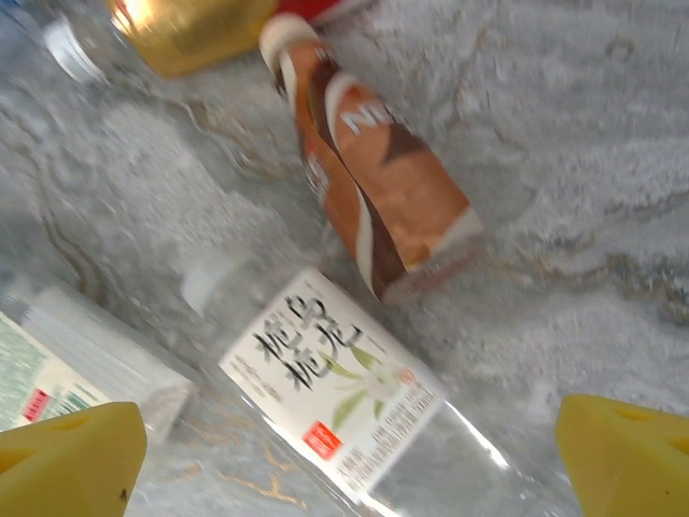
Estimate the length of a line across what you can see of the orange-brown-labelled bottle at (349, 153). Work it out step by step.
Real span ≈ 5.1 cm
Edges: (307, 179), (402, 122)
Span in the image = √((402 − 307)² + (179 − 122)²) = 111 px
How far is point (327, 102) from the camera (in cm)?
19.1
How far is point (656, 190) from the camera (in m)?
0.22
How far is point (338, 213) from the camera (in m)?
0.19
